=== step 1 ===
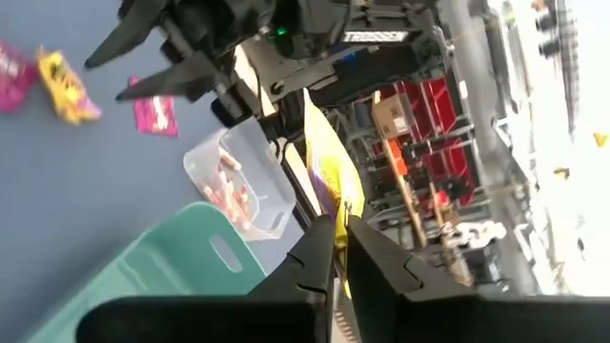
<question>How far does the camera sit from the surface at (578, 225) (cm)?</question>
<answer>382.6 centimetres.</answer>
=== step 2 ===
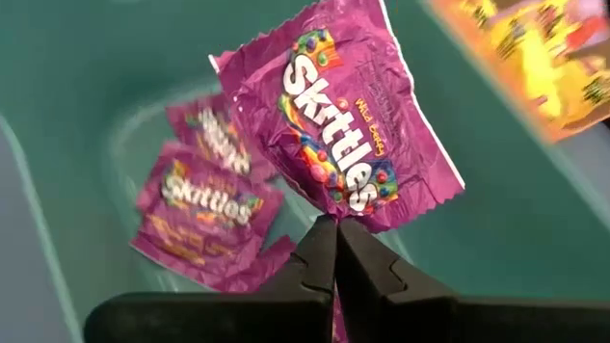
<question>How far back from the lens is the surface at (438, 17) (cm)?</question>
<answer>14.0 centimetres.</answer>
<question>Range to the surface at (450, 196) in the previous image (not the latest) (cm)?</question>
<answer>443.2 centimetres.</answer>
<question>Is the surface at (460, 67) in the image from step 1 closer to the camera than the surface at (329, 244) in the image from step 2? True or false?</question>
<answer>False.</answer>
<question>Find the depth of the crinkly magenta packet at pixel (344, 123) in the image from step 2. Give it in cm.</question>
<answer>10.2 centimetres.</answer>
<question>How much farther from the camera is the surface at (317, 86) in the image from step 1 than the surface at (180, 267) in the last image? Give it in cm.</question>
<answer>42.0 centimetres.</answer>
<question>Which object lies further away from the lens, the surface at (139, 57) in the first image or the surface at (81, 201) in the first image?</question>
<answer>The surface at (139, 57) in the first image.</answer>
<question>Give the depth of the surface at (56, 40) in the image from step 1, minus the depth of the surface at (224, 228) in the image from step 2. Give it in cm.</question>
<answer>16.9 centimetres.</answer>
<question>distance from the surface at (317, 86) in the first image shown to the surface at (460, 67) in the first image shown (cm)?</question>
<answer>418.9 centimetres.</answer>
